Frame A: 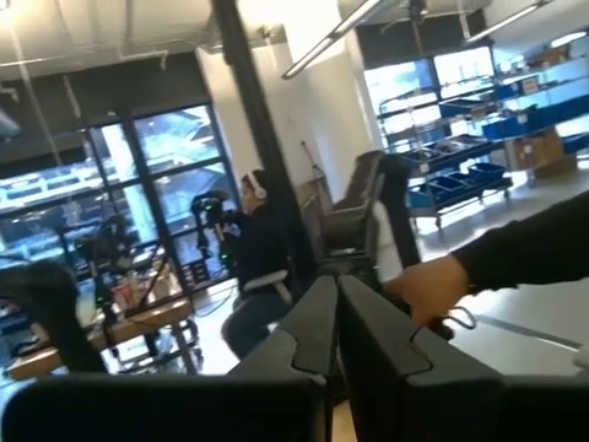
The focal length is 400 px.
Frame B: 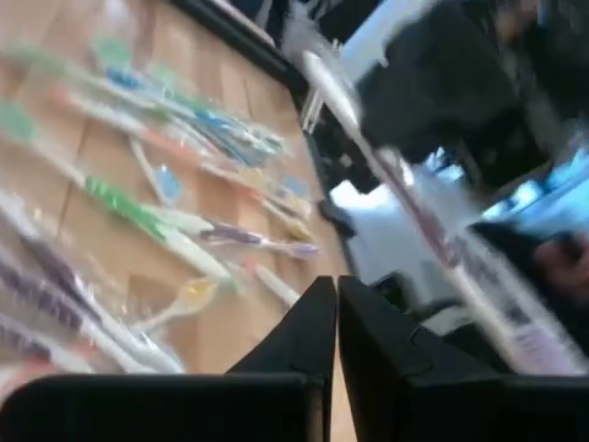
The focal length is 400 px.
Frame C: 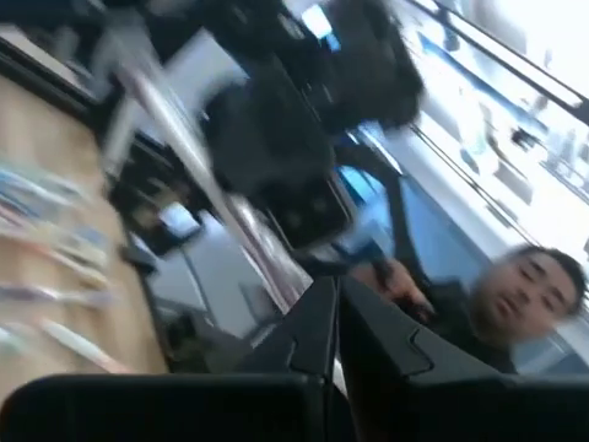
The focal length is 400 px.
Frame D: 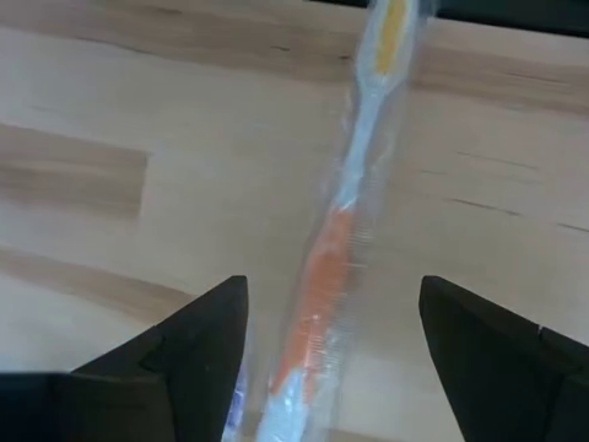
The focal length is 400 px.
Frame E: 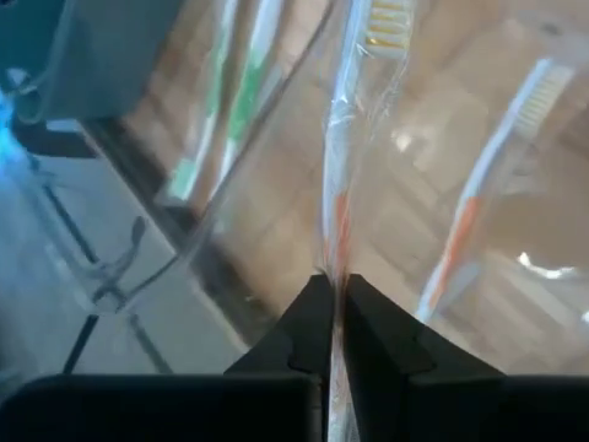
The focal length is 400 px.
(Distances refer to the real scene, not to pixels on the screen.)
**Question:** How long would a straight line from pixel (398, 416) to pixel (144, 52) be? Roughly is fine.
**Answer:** 0.3 m

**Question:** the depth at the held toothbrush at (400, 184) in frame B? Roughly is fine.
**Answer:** 0.2 m

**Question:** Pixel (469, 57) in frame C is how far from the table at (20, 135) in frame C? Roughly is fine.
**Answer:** 3.9 m

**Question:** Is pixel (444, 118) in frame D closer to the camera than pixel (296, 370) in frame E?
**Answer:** No

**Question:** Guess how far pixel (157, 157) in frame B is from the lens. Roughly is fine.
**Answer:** 0.3 m

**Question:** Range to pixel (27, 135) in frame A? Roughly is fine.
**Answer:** 4.2 m

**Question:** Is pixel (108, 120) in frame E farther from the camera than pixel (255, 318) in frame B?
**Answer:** Yes

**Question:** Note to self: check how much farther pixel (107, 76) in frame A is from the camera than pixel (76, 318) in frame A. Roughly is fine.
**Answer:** 3.9 m

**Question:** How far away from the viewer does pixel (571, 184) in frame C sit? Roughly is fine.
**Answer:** 3.3 m

